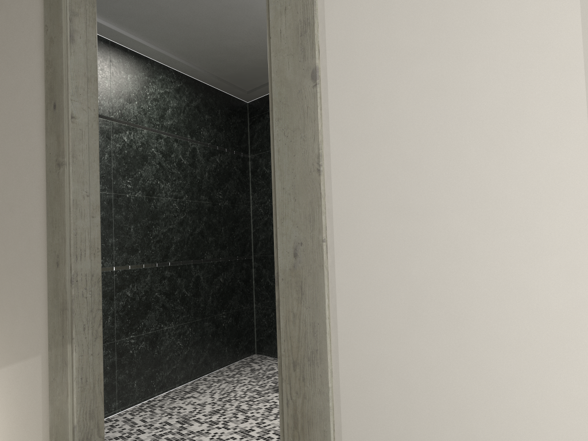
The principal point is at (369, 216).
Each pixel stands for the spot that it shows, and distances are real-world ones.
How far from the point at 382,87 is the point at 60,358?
6.04 feet

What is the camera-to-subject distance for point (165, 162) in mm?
4325

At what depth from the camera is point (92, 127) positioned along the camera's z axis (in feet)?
7.61

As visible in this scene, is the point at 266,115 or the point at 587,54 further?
the point at 266,115

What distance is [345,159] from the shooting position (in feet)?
5.08

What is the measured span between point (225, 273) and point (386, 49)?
4.01 metres

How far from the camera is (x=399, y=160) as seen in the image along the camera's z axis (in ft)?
4.90

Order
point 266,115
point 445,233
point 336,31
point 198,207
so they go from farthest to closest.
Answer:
point 266,115 → point 198,207 → point 336,31 → point 445,233

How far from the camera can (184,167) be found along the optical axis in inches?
179

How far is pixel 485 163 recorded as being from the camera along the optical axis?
1.41 metres

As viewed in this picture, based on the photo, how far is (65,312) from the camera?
2179mm

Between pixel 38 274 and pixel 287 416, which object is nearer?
pixel 287 416

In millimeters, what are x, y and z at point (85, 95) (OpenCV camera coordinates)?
(-1288, -551, 2280)

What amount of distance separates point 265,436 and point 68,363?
137 cm

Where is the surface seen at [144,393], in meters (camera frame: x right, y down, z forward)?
(-1.77, 1.39, 3.95)

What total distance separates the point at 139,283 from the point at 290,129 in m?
2.93

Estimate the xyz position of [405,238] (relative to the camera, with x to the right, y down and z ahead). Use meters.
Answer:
(0.11, 0.06, 1.48)

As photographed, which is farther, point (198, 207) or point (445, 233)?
point (198, 207)

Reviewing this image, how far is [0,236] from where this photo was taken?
8.10ft

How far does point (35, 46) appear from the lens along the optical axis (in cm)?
236

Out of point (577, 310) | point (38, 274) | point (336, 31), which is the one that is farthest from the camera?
point (38, 274)

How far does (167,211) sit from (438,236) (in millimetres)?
3457

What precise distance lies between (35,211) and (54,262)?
0.96ft
